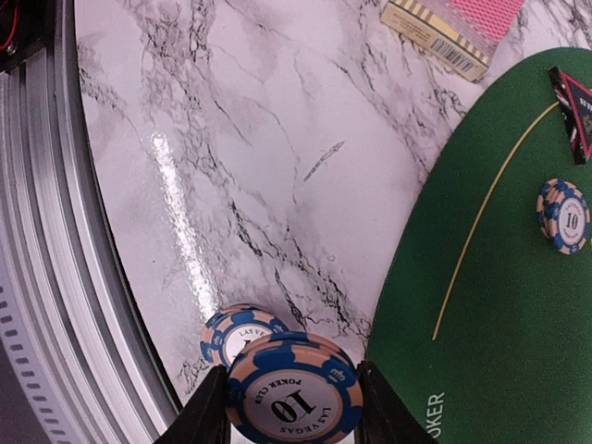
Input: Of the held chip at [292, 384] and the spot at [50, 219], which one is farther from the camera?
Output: spot at [50, 219]
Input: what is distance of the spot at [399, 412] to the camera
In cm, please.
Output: 6.4
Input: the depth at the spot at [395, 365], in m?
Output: 0.157
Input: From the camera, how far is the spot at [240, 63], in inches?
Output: 6.2
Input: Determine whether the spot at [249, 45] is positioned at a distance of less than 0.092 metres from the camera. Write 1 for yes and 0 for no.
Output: 0
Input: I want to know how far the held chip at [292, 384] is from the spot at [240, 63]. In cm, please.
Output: 15.3
